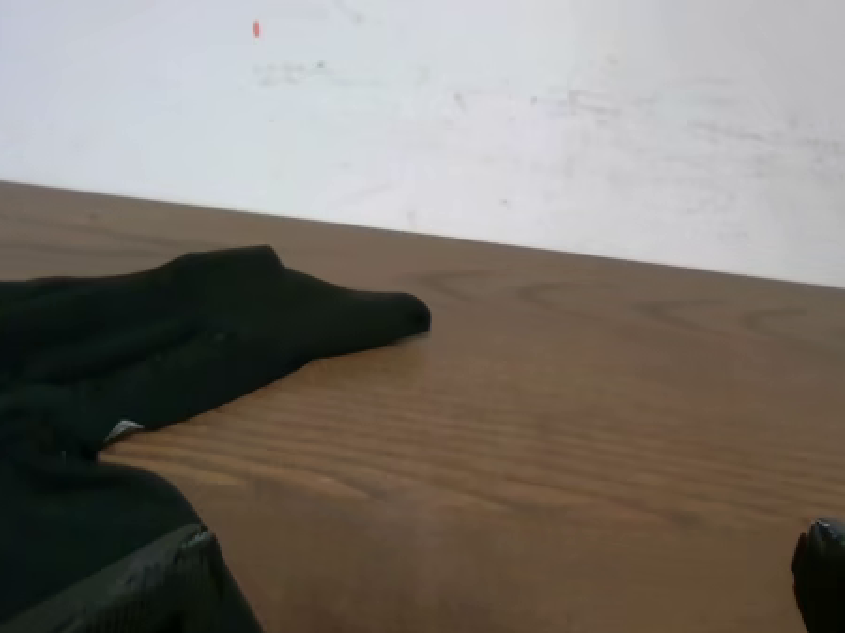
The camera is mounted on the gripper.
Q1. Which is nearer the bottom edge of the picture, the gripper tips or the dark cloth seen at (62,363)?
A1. the gripper tips

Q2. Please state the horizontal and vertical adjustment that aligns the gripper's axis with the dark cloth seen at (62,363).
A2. left by 0.247 meters, then down by 0.087 meters

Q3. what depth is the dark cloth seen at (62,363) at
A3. 0.333 meters

